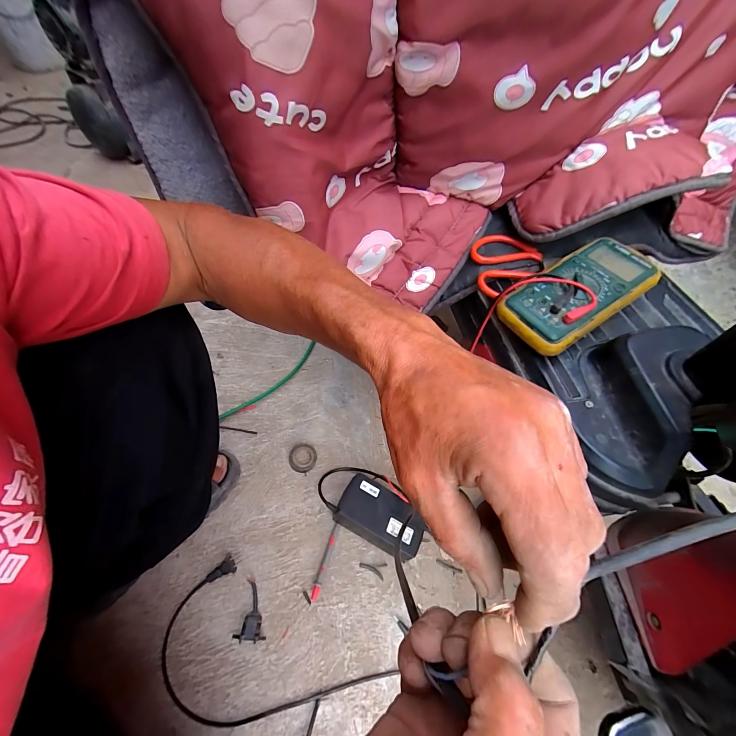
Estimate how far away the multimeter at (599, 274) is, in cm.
38.6
